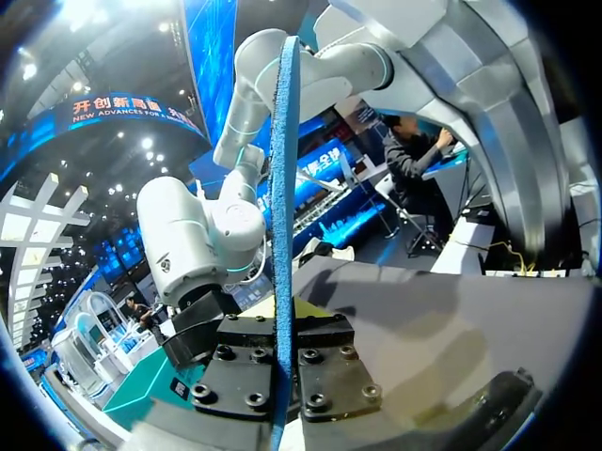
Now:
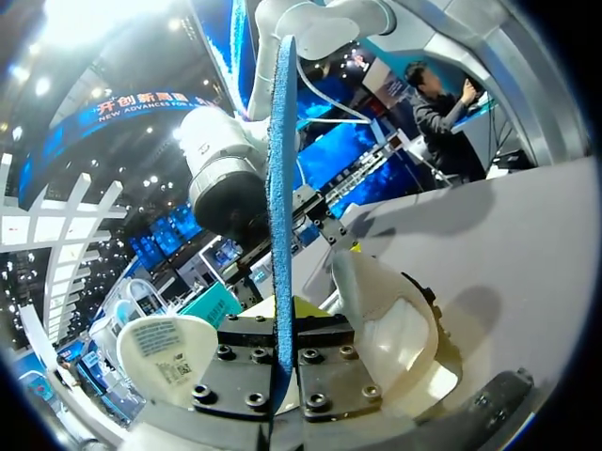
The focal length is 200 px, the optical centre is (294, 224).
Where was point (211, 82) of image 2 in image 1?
[186, 92]
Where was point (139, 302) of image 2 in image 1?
[99, 316]
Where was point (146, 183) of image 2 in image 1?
[111, 191]
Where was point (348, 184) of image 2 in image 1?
[310, 215]
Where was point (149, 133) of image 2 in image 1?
[119, 138]
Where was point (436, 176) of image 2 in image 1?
[401, 214]
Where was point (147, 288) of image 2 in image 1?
[107, 303]
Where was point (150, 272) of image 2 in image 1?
[109, 284]
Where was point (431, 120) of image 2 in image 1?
[402, 163]
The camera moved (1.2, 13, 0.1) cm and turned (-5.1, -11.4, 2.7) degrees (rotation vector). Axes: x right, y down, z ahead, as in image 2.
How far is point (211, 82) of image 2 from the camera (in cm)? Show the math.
Same point in image 1: (186, 92)
Lens distortion: too large to triangulate
Depth ≈ 369.1 cm
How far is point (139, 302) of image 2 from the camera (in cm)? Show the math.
Same point in image 1: (99, 316)
Lens distortion: too large to triangulate
Depth ≈ 384.0 cm
